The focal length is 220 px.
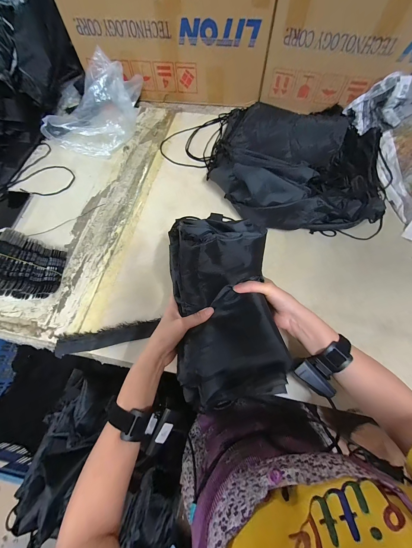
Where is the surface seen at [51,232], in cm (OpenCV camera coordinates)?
(-37.7, -10.1, 52.9)

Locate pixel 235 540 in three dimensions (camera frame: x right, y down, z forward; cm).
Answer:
(2.6, 23.2, 18.9)

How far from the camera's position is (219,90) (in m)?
0.71

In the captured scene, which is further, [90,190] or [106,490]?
[90,190]

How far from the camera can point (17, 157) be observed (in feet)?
2.06

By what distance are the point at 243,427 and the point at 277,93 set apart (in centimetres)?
94.0

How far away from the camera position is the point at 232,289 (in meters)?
0.38

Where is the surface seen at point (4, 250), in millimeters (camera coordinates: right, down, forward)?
(-372, -43, 401)

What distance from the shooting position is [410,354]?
41.6 cm

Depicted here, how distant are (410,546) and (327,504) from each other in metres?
0.06

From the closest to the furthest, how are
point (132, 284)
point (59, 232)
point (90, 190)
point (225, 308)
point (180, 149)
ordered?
point (225, 308) < point (132, 284) < point (59, 232) < point (90, 190) < point (180, 149)

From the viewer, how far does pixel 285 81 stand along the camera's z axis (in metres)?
0.66

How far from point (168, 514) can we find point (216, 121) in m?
1.09

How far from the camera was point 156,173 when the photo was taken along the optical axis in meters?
0.62

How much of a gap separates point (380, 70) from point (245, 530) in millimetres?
968

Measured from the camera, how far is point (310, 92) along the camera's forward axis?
671mm

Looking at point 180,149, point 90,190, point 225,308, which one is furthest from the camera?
point 180,149

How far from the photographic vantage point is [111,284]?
1.566 ft

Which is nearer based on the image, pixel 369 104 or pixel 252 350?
pixel 252 350

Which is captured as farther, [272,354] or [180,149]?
[180,149]

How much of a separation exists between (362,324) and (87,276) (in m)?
0.59

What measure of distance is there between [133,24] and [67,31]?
0.20 m

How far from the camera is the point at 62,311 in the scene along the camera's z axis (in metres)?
0.45
